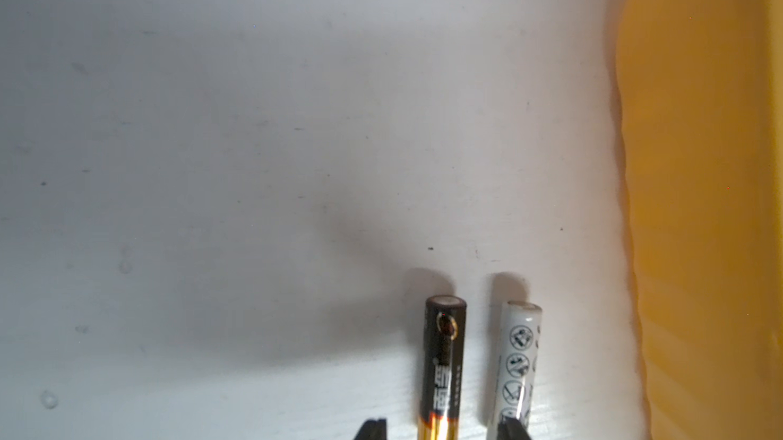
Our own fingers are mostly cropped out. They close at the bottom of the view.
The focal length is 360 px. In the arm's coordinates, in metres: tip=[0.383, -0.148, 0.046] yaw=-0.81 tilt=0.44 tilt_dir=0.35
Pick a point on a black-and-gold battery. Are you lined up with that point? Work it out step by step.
Black-and-gold battery: at (441, 382)
Where the gripper would land: (432, 393)
Error right in the picture: about 0.003 m
Error up in the picture: about 0.003 m
Picture right, in the arm's axes = (cos(yaw), sin(yaw)) = (cos(-0.81), sin(-0.81)) = (0.689, -0.724)
Picture up, in the arm's axes = (-sin(yaw), cos(yaw)) = (0.724, 0.689)
Move = error right * picture right + error up * picture up = 0.003 * (0.689, -0.724) + 0.003 * (0.724, 0.689) = (0.004, 0.000) m
Target = tip + move = (0.383, -0.148) + (0.004, 0.000) = (0.387, -0.148) m
Length of the move = sqrt(0.004^2 + 0.000^2) = 0.004 m
Lined up (within 0.02 m)? 0.004 < 0.02, so yes
